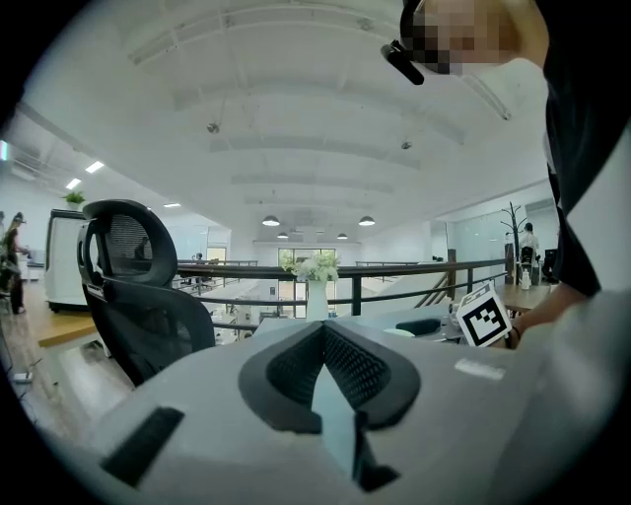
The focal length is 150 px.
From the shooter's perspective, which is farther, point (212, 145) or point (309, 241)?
point (309, 241)

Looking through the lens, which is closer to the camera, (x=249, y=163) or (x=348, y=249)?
(x=249, y=163)

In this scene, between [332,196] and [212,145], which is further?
[332,196]

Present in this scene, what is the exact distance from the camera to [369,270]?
0.969m

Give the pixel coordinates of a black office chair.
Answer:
(137, 286)

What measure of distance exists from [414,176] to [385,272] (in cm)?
420.5

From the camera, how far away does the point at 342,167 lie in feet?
12.027

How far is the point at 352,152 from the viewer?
302.9 cm

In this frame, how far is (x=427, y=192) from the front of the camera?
3258 mm

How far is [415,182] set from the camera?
11.883 feet

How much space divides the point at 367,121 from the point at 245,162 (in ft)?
9.757

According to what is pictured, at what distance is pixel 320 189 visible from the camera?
463.2 cm

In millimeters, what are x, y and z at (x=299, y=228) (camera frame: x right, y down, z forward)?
(-847, -927, 6213)

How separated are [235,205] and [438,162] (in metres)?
6.170

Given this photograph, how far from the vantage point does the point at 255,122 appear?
2.137 metres

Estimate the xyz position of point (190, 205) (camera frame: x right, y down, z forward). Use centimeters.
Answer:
(-307.8, -106.9, 283.9)

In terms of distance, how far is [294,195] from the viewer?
4.923 m

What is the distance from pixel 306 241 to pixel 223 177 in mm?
3880
